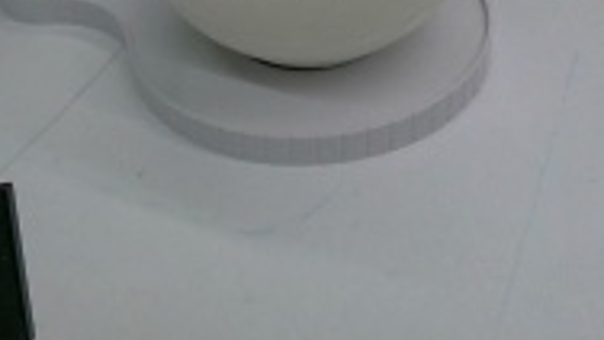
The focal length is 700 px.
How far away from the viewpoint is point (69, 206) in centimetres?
26.9

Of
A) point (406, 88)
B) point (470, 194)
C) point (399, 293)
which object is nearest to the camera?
point (399, 293)

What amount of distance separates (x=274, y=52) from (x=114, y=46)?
106 mm

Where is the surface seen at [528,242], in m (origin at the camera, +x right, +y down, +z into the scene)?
(0.081, 0.026, 0.251)

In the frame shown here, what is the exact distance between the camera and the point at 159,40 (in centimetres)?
31.7

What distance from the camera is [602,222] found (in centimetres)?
25.6

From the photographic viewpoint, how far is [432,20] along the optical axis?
318mm

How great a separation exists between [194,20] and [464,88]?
11.4 cm

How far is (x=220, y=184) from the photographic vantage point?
0.275 metres

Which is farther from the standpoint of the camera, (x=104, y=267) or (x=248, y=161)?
(x=248, y=161)

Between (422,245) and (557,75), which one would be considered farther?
(557,75)

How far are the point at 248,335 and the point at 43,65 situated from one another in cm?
18.1

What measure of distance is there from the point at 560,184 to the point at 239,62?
141 millimetres

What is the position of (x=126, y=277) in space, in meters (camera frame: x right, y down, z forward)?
(-0.062, 0.038, 0.245)

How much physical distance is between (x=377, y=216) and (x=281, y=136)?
4.9 centimetres

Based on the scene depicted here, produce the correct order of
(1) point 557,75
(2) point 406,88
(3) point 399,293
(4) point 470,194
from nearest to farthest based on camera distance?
(3) point 399,293 < (4) point 470,194 < (2) point 406,88 < (1) point 557,75

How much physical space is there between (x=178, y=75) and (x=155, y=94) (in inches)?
0.57

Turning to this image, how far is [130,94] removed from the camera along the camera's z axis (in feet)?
1.028

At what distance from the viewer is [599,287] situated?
23.7 centimetres

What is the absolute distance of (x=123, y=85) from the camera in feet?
1.043

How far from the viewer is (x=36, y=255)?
254 millimetres

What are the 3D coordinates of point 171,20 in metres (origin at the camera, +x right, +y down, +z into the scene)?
(-0.061, -0.070, 0.326)

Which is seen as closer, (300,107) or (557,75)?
(300,107)
